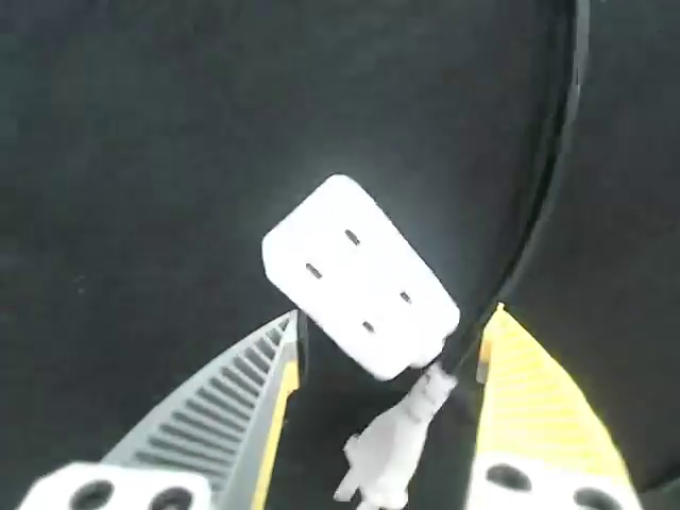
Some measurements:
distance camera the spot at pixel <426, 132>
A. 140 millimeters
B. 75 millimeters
A
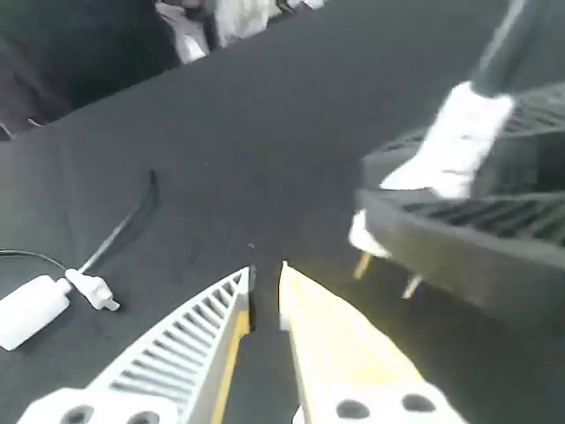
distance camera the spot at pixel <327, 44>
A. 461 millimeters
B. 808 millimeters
A
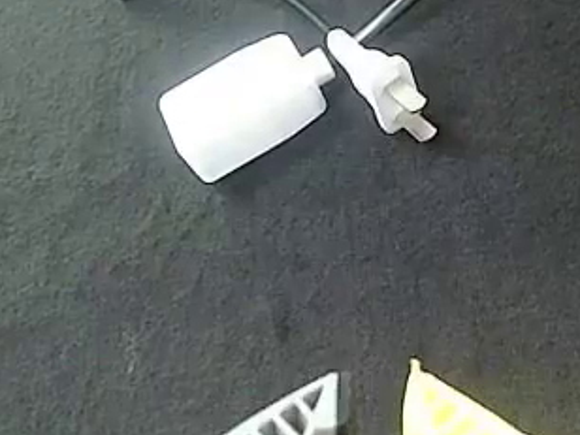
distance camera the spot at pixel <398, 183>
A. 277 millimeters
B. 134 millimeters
A
